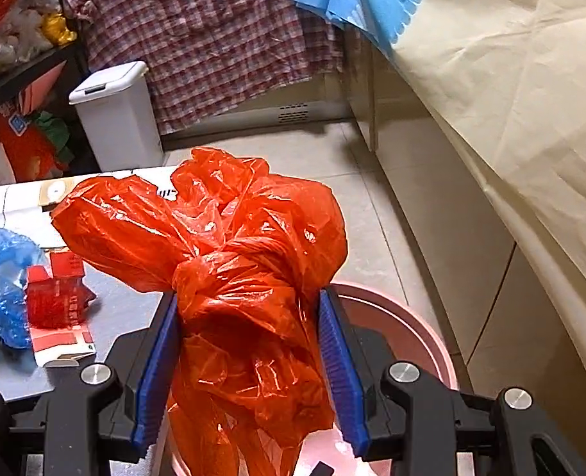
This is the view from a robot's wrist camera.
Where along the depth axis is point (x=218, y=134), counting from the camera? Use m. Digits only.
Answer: 1.312
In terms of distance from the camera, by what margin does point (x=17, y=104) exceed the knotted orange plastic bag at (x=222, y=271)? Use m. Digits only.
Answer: 0.677
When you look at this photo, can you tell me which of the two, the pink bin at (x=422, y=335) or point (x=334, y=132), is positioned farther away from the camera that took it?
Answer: point (x=334, y=132)
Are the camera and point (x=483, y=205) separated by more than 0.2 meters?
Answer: yes
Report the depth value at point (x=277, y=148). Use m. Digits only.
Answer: 1.218
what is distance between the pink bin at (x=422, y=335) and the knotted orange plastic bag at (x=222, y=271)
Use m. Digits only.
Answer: 0.285
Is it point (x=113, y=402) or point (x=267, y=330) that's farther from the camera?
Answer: point (x=267, y=330)
